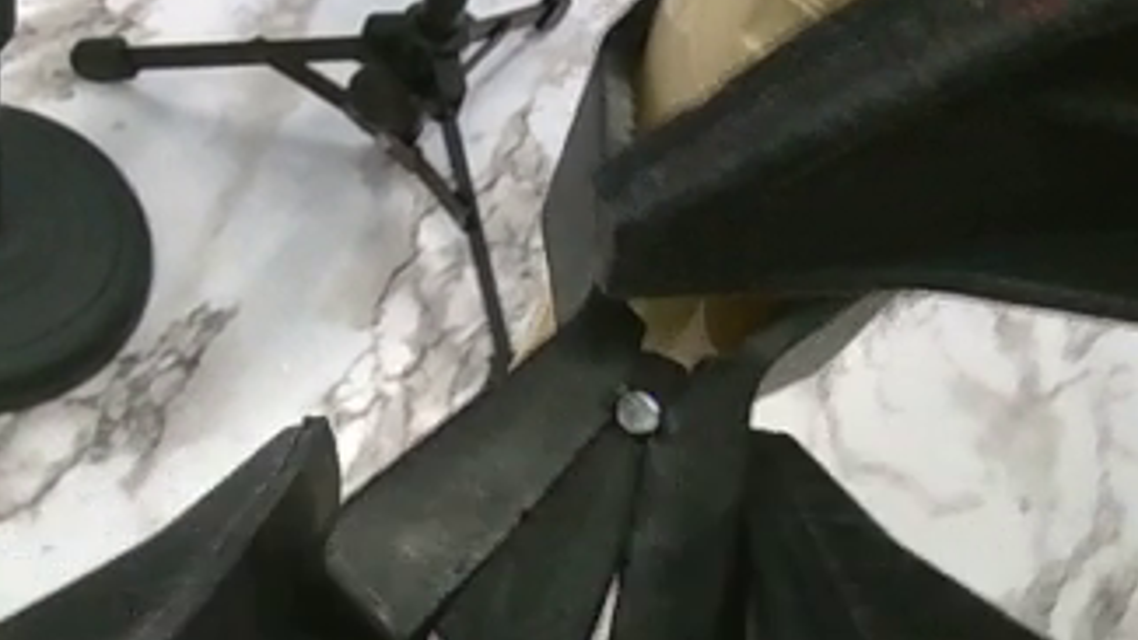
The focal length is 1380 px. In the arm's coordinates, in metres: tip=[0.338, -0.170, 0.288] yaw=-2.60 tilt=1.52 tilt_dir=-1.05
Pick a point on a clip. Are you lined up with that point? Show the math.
Clip: pixel (558, 561)
Spot straight below the gripper: (542, 469)
Error right in the image ≈ -0.003 m
Error up in the image ≈ -0.018 m
Image right, in the arm's axes = (cos(yaw), sin(yaw)) = (cos(-2.60), sin(-2.60)) = (-0.857, -0.516)
Image up, in the arm's axes = (-sin(yaw), cos(yaw)) = (0.516, -0.857)
Move = error right × image right + error up × image up = -0.003 × (-0.857, -0.516) + (-0.018) × (0.516, -0.857) = (-0.007, 0.017) m
Goal = tip + move = (0.338, -0.170) + (-0.007, 0.017) = (0.331, -0.153) m
Distance to move = √((-0.007)² + 0.017²) = 0.018 m
Lined up (within 0.02 m)? 0.018 < 0.02, so yes
